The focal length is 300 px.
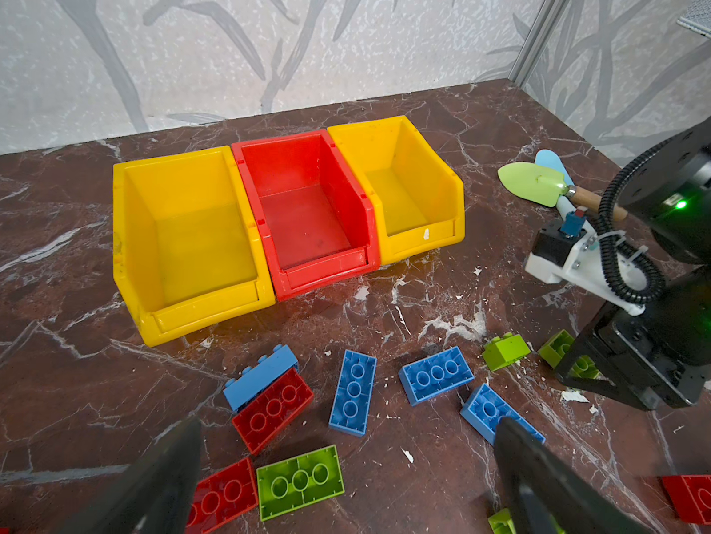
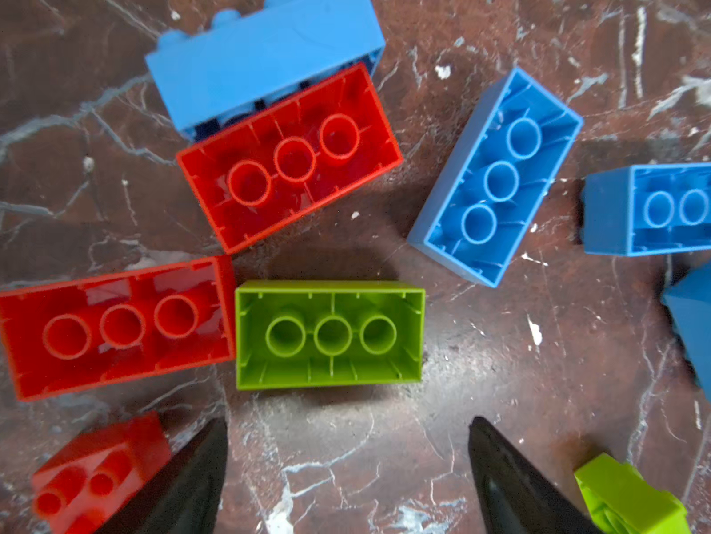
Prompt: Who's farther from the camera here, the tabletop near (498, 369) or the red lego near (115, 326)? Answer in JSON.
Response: {"result": "tabletop"}

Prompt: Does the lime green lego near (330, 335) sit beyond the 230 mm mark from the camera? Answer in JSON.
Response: {"result": false}

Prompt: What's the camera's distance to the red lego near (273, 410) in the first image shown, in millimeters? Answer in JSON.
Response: {"result_mm": 263}

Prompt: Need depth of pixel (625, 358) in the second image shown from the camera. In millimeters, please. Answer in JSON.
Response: {"result_mm": 150}

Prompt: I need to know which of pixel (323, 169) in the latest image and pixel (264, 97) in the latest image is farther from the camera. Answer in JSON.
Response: {"result": "pixel (323, 169) in the latest image"}

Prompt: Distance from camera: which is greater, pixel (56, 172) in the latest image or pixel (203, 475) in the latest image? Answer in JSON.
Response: {"result": "pixel (56, 172) in the latest image"}

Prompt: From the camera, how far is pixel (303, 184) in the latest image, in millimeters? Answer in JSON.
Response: {"result_mm": 101}

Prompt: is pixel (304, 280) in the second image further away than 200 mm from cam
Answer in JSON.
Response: {"result": false}

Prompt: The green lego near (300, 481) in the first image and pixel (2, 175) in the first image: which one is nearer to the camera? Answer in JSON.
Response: {"result": "green lego near (300, 481) in the first image"}

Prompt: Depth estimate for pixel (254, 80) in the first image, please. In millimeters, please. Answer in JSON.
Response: {"result_mm": 502}

